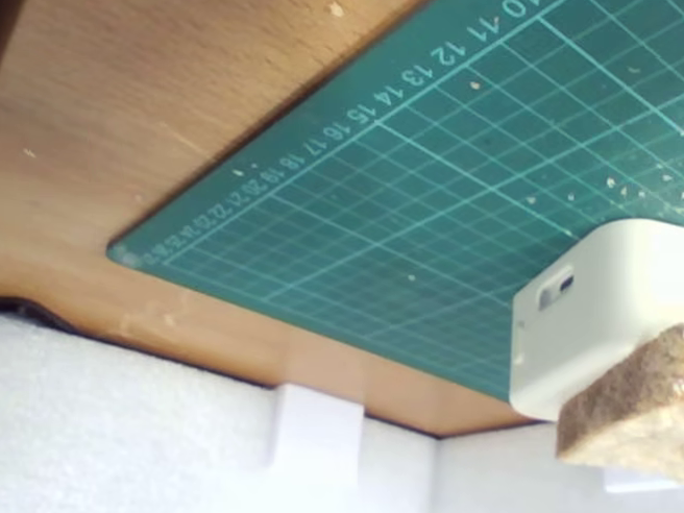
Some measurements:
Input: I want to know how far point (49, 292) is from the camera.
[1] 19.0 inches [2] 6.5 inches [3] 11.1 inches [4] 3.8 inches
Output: 1
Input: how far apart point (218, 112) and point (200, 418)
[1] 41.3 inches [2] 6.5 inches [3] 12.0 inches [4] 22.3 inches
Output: 3
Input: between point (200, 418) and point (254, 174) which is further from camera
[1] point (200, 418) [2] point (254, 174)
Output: 1
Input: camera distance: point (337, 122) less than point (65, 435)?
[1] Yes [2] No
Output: 1
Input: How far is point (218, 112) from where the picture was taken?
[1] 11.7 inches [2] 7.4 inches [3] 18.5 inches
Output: 1
